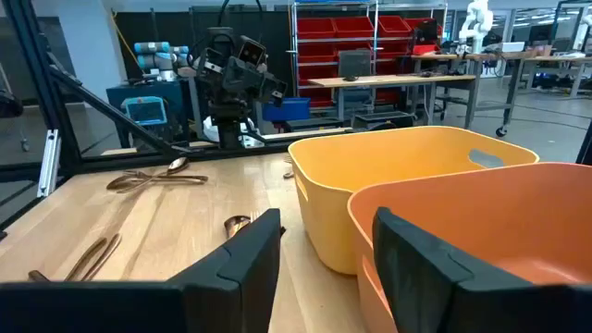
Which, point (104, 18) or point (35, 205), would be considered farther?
point (104, 18)

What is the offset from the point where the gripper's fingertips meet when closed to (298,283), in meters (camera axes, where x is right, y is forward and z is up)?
(-0.010, 0.225, -0.110)

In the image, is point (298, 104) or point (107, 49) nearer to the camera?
point (298, 104)

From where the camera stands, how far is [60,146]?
2.131 feet

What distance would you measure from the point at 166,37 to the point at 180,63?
195.2cm

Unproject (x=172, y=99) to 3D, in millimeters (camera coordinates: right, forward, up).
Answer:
(-1112, 2647, 616)

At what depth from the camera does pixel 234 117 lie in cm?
71.2

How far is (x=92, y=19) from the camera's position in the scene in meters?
4.45

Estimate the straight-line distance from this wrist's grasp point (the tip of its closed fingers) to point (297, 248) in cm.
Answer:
29.7

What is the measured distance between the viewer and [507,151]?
39.0 cm

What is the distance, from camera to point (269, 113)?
349.4 centimetres

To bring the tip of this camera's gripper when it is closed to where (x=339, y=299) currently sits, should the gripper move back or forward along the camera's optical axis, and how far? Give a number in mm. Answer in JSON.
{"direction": "forward", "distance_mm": 201}

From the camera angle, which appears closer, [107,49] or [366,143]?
[366,143]

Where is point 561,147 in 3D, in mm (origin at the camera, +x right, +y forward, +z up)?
(2730, 3057, 219)

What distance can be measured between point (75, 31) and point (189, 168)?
5286 mm

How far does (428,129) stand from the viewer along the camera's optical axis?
50.8 centimetres

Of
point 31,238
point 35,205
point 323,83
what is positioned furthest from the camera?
point 323,83

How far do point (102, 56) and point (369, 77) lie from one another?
4.06 meters

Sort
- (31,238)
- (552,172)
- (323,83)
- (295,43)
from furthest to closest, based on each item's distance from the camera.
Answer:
(295,43) → (323,83) → (31,238) → (552,172)

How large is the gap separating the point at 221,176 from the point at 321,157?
0.888 feet

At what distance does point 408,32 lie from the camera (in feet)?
14.07

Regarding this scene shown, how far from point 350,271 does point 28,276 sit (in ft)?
1.28

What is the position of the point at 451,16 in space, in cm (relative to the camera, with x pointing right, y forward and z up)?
(222.3, 425.3, 219.4)

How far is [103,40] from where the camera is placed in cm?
452.1

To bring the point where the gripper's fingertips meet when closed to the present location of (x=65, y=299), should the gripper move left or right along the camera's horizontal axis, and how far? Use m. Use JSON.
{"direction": "left", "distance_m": 0.037}

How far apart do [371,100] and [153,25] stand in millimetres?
3403

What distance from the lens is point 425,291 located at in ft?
0.22
